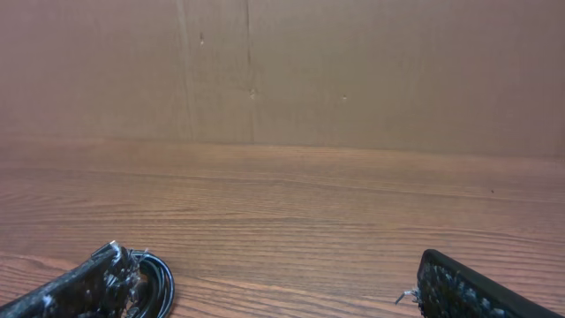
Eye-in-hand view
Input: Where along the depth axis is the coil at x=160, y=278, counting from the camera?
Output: Approx. 11.4 inches.
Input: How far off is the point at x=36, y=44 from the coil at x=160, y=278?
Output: Approx. 26.6 inches.
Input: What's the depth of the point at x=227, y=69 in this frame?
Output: Approx. 23.5 inches.
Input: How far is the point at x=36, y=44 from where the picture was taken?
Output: Approx. 25.4 inches.
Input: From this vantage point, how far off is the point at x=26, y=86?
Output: Approx. 27.3 inches.
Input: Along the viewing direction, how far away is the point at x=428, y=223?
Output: Approx. 15.4 inches.
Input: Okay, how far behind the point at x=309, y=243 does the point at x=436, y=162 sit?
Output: Approx. 7.3 inches.
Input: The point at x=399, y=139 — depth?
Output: Approx. 23.6 inches.
